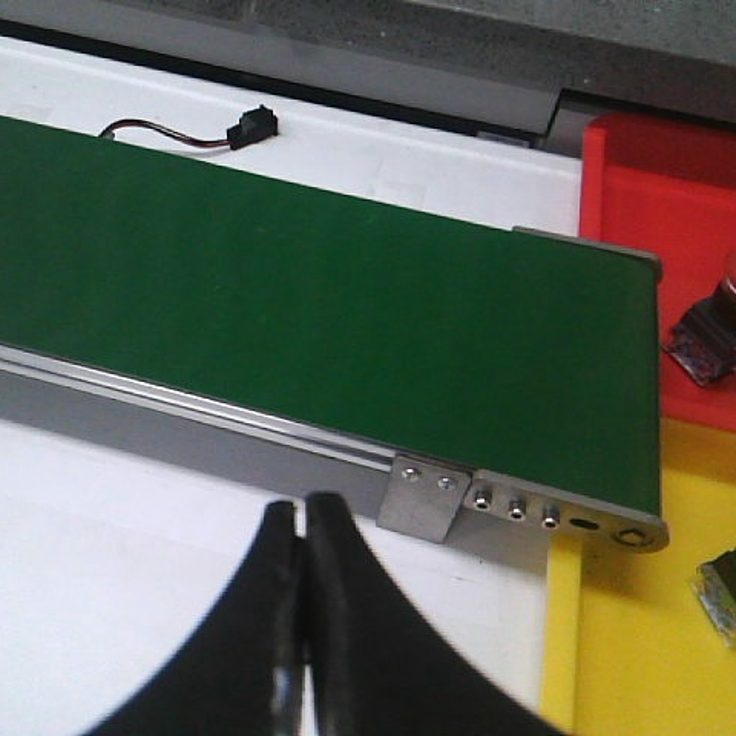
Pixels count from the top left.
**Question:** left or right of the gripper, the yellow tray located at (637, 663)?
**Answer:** right

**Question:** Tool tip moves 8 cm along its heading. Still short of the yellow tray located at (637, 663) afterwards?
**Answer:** yes

